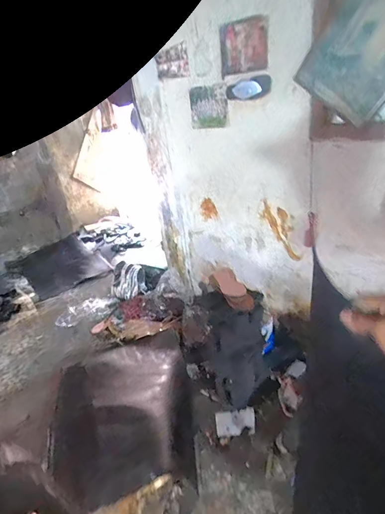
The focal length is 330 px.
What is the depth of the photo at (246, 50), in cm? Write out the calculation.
Opposite edges: (243, 18), (243, 73)
Actual size ≈ 25.0 cm
Size in pixels = 73 − 18 = 55 px
Depth = focal length × actual size ÷ size in pixels = 330 × 25.0 ÷ 55 = 150.0 cm
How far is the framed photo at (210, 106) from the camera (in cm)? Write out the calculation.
Opposite edges: (208, 85), (208, 128)
Actual size ≈ 22.9 cm
Size in pixels = 128 − 85 = 43 px
Depth = focal length × actual size ÷ size in pixels = 330 × 22.9 ÷ 43 = 175.7 cm
